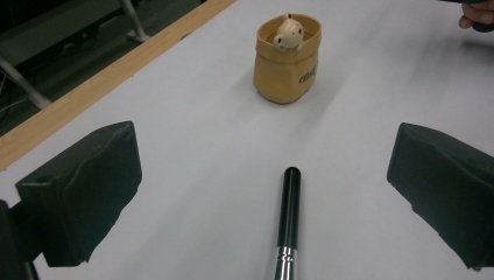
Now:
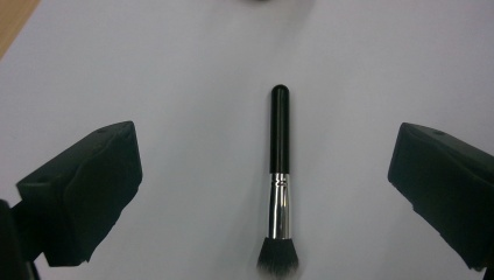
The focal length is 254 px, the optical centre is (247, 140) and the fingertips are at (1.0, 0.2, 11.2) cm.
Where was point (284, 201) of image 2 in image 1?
[290, 275]
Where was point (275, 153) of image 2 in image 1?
[284, 227]
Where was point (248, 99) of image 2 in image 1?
[263, 178]
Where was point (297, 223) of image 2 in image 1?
out of view
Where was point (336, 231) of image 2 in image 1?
out of view
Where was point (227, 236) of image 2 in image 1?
out of view
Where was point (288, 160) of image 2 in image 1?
[296, 236]
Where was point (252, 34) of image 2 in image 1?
[272, 127]
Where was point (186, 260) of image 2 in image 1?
out of view
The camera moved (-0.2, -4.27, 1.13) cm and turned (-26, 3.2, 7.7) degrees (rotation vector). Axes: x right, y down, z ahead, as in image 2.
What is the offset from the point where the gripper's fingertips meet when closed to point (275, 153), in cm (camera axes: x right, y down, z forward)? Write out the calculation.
Same point in image 1: (284, 227)
Lens distortion: small
With the camera's turn undone = (284, 227) rotated by (26, -3.2, -7.7) degrees = (271, 104)
Shift in y = 104 - 153 = -49 px
Pixels from centre = 104 - 140 = -36 px
Depth = (focal length * move down - pixels from centre * move ahead) / shift = (254 * (-4.27) - (-36) * 1.13) / (-49) = (-1084.58 - (-40.68)) / (-49) = -1043.9 / (-49) = 21.3 cm
Right of the camera = (x - centre x) * depth / focal length = (275 - 247) * 21.3 / 254 = 2.3 cm
Down from the camera = (y - centre y) * depth / focal length = (153 - 140) * 21.3 / 254 = 1.1 cm
Offset = (right, down, depth) - fingertips = (2.3, 1.1, 21.3) - (1.0, 0.2, 11.2) = (1.3, 0.9, 10.1) cm
Would the fingertips close on that exact spot? no
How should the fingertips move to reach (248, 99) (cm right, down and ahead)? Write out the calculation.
Same point in image 1: (263, 178)
Lens distortion: small
With the camera's turn undone = (263, 178) rotated by (26, -3.2, -7.7) degrees = (246, 59)
Shift in y = 59 - 99 = -40 px
Pixels from centre = 59 - 140 = -81 px
Depth = (focal length * move down - pixels from centre * move ahead) / shift = (254 * (-4.27) - (-81) * 1.13) / (-40) = (-1084.58 - (-91.53)) / (-40) = -993.05 / (-40) = 24.8 cm
Right of the camera = (x - centre x) * depth / focal length = (248 - 247) * 24.8 / 254 = 0.1 cm
Down from the camera = (y - centre y) * depth / focal length = (99 - 140) * 24.8 / 254 = -4.0 cm
Offset = (right, down, depth) - fingertips = (0.1, -4.0, 24.8) - (1.0, 0.2, 11.2) = (-0.9, -4.2, 13.6) cm
Would the fingertips close on that exact spot? no
